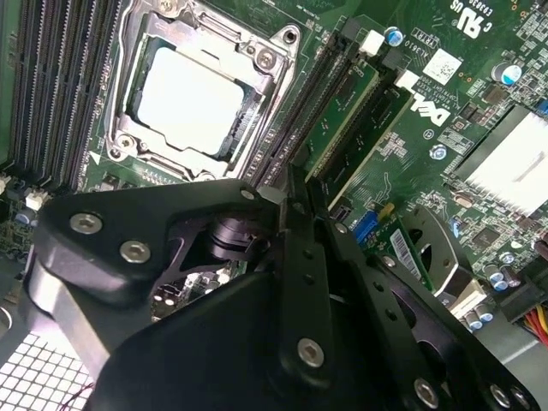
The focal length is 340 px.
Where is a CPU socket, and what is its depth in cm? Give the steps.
Location: (192, 98)
Edge pixels: (117, 73), (276, 111)
Size in the image = sqrt((276 - 117)**2 + (111 - 73)**2) = 163 px
Real size ~ 7.7 cm
Depth = focal length * real size / size in the image = 340 * 7.7 / 163 = 16.1 cm
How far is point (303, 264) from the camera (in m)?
0.089
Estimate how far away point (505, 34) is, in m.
0.144
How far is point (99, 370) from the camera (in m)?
0.062
